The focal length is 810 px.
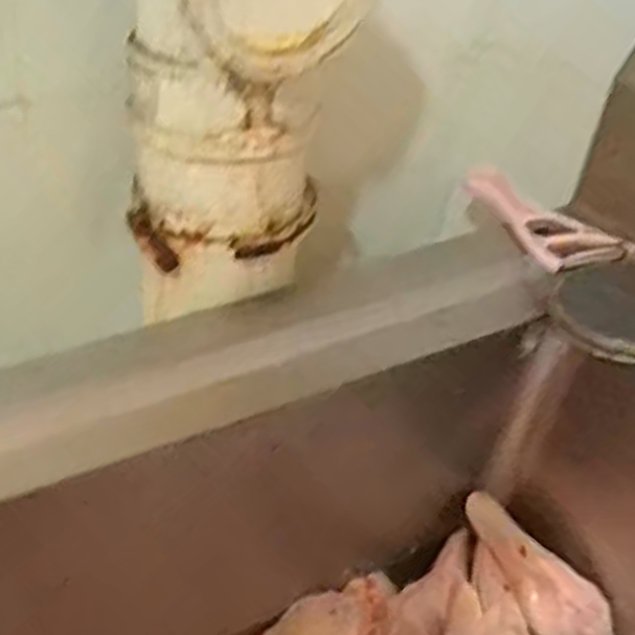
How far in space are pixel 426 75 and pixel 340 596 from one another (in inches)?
16.52

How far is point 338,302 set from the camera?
50.0 cm

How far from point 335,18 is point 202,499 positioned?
10.31 inches

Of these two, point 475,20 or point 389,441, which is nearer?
point 389,441

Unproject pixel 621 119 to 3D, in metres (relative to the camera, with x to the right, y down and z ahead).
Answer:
(0.198, -0.127, 0.609)

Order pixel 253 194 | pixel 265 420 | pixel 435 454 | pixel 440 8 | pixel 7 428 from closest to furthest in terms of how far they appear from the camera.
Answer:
pixel 7 428 < pixel 265 420 < pixel 253 194 < pixel 435 454 < pixel 440 8

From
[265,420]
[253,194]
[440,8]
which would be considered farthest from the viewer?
[440,8]

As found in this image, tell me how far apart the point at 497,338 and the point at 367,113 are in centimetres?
26.8

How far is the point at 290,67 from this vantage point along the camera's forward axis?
443 mm

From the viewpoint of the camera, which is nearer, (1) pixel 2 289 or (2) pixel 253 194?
(2) pixel 253 194

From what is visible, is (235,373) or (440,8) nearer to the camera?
(235,373)

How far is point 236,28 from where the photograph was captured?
42.6 cm

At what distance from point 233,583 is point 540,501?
231 millimetres

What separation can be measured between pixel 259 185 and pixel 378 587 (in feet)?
0.960

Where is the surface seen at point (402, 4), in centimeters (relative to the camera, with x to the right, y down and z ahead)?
(5.9, -23.1, 67.1)

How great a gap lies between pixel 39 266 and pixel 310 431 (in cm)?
35.5

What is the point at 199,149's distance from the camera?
483 millimetres

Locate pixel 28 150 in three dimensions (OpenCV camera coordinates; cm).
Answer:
(-21.9, -12.7, 61.0)

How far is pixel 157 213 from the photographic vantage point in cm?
51.4

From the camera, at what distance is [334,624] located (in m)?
0.531

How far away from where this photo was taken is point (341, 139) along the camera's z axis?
715mm

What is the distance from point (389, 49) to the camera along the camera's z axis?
689 mm

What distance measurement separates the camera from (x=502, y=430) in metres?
0.582
